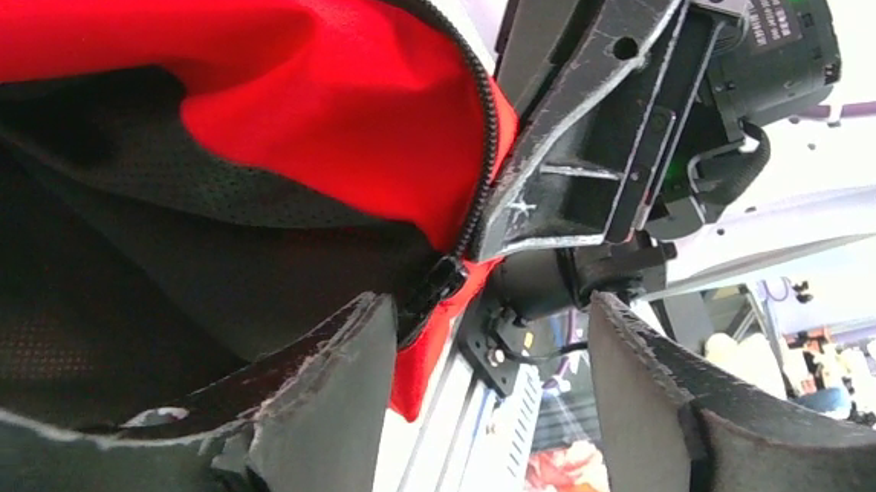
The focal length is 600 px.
Distance from the claw tips to the zipper teeth at [486, 101] is estimated at 0.050 m.
